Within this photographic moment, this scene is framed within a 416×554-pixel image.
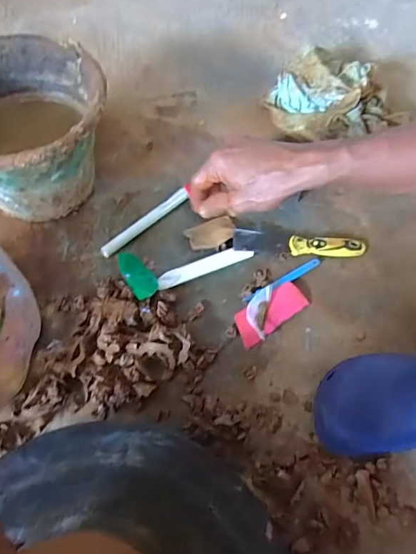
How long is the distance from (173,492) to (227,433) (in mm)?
114

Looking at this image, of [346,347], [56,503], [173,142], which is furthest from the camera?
[173,142]

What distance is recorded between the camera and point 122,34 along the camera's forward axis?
3.073 ft

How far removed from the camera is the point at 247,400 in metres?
0.495

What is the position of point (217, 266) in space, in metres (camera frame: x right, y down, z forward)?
(0.013, -0.013, 0.581)

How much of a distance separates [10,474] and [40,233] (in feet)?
1.194

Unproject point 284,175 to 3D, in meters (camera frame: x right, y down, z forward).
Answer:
(0.074, -0.098, 0.406)

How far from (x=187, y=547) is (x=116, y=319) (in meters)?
0.272

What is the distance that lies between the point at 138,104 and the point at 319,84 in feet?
1.062

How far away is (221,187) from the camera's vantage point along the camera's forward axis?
46.1 centimetres

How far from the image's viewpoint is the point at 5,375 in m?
0.407

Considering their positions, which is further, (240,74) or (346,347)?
(240,74)

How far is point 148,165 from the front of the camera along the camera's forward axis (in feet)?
2.294

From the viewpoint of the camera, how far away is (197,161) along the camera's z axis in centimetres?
70.5

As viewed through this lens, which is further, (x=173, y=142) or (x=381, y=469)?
(x=173, y=142)

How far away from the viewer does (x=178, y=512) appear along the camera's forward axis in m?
0.355

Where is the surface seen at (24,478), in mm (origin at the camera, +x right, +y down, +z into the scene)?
(-173, 189, 359)

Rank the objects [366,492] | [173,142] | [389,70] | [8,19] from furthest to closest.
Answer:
1. [8,19]
2. [389,70]
3. [173,142]
4. [366,492]

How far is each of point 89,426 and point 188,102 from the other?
615mm

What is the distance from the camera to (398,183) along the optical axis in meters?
0.383

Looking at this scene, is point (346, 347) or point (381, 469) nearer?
point (381, 469)

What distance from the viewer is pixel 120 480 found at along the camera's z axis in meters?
0.362

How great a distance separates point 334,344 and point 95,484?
1.114 feet
